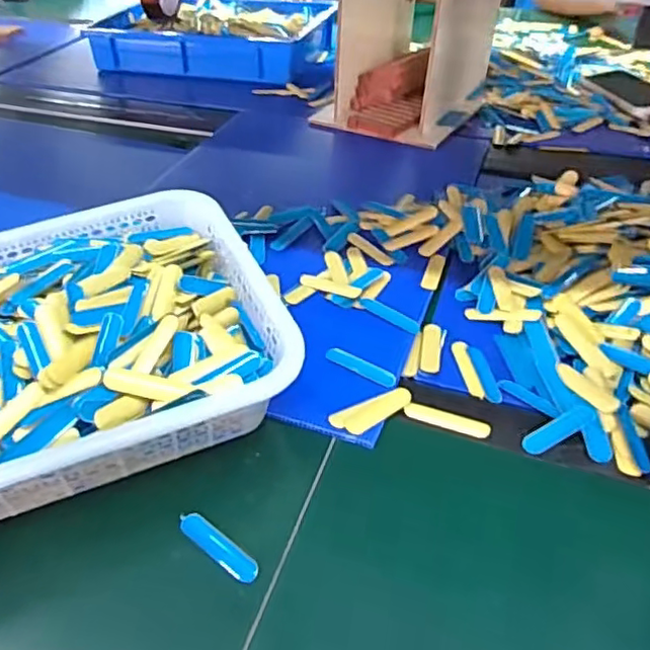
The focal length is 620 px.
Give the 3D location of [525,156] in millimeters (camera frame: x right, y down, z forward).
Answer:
(266, -229, 858)

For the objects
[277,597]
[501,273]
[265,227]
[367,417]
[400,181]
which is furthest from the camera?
[400,181]

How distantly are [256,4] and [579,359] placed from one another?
42.37 inches

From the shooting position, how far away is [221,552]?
0.401 metres

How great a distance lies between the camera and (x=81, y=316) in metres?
0.428

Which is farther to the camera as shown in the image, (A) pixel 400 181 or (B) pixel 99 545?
(A) pixel 400 181

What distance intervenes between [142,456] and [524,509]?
25.9 centimetres

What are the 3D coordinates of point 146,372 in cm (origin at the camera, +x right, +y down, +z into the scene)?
(-12.5, 3.2, 42.1)

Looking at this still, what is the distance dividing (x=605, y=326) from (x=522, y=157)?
38.1 cm

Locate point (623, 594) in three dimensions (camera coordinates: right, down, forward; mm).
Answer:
(174, 159, 400)

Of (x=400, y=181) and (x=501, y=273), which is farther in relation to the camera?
(x=400, y=181)

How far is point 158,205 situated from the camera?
1.860 feet

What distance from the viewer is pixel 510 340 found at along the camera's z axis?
0.560 metres

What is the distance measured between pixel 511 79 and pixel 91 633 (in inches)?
38.65

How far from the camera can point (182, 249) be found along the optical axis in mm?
533

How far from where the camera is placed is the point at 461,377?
52.7 centimetres

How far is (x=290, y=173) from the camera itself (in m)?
0.836

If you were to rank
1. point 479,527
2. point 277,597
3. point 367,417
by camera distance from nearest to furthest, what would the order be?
1. point 277,597
2. point 479,527
3. point 367,417

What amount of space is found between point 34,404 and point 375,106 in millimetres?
691

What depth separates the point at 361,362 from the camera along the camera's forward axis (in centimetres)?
52.6

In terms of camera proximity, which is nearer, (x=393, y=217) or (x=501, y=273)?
(x=501, y=273)

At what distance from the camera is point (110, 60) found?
113.0cm

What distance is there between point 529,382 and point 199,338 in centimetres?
26.7
